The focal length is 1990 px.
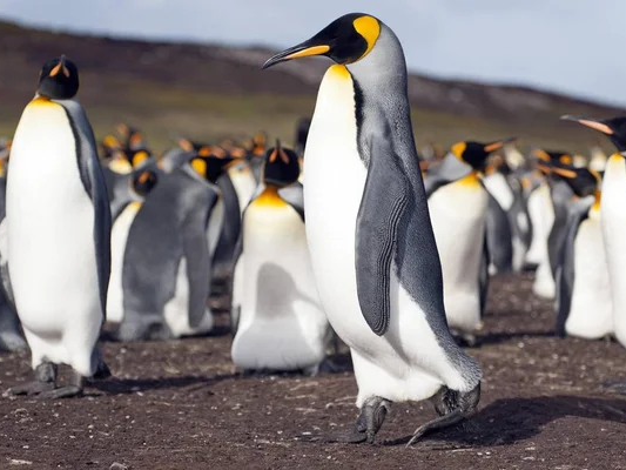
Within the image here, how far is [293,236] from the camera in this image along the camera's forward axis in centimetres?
1042

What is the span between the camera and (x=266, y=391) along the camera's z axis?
9648mm

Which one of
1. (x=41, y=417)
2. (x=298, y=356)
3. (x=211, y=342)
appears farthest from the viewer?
(x=211, y=342)

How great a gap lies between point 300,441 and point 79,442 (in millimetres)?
841

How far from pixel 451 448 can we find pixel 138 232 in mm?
6256

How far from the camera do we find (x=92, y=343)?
9149mm

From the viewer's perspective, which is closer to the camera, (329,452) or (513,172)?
(329,452)

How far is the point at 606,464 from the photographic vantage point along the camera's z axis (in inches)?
272

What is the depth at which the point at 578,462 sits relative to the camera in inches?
274

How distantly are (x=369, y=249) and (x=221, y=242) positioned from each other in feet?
41.0

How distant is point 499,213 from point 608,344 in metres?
7.89

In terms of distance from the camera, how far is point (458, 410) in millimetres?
7260

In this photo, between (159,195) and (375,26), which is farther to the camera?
(159,195)

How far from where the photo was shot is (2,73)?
247 feet

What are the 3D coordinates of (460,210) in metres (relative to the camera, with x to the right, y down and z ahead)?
(0.95, -0.15, 12.76)

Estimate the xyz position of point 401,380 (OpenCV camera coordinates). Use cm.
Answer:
(32, 53, 728)

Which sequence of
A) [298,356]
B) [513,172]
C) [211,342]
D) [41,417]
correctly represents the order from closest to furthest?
[41,417]
[298,356]
[211,342]
[513,172]

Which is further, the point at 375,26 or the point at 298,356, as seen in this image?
the point at 298,356

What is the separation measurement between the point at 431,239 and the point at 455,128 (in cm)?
6176

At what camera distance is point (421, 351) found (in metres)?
7.05

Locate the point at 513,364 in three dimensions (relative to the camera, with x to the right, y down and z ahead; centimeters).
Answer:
(119, 77, 1178)

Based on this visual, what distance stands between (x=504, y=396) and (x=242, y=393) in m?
1.33

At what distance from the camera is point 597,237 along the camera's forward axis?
44.2ft
